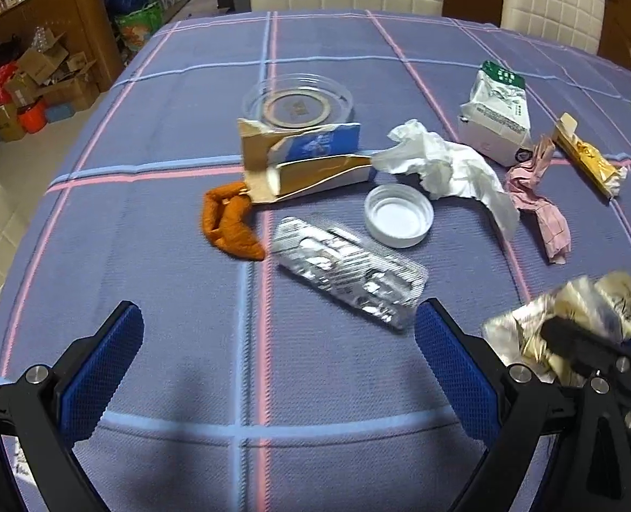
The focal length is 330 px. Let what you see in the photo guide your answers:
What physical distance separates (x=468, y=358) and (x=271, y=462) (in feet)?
0.302

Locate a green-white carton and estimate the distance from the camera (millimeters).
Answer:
[498, 113], 193 millimeters

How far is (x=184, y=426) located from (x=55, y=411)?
83mm

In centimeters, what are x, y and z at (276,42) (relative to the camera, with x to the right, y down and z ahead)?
(-4.1, -25.1, 33.3)

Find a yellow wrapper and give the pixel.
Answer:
(589, 154)

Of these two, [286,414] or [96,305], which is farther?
[96,305]

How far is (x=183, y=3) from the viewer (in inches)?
104.49

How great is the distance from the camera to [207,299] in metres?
0.162

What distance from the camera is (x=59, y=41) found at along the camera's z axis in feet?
4.198

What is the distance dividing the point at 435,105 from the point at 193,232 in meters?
0.230

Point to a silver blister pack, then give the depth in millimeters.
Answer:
[346,270], 150 millimeters

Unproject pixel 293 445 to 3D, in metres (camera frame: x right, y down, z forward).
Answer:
(-0.007, 0.082, 0.126)

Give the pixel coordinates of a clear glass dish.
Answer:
(296, 104)

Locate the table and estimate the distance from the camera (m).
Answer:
[171, 277], 0.167 m

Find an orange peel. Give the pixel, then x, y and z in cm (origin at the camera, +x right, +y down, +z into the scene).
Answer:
(228, 227), at (-4.4, -1.4, 16.6)

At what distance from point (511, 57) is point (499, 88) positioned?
0.728 feet

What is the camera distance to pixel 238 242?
0.552 feet

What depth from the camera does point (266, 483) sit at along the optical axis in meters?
0.116

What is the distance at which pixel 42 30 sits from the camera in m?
1.139

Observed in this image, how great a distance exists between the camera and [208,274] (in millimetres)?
169

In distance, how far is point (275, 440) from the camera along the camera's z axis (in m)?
0.127

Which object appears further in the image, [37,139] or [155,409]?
[37,139]

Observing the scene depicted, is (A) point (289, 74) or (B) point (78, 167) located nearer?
(B) point (78, 167)
